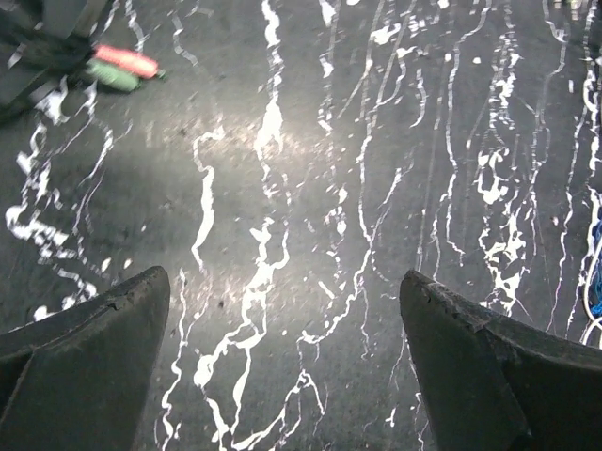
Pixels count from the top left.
the spot at pixel (4,340) camera distance: 3.2 inches
the spot at pixel (188,235) camera distance: 9.6 inches
the spot at pixel (281,178) camera distance: 10.3 inches
the spot at pixel (463,22) camera distance: 11.7 inches
the spot at pixel (352,81) camera distance: 10.6 inches
the spot at pixel (514,191) camera distance: 13.3 inches
the spot at pixel (77,183) distance to camera: 8.6 inches
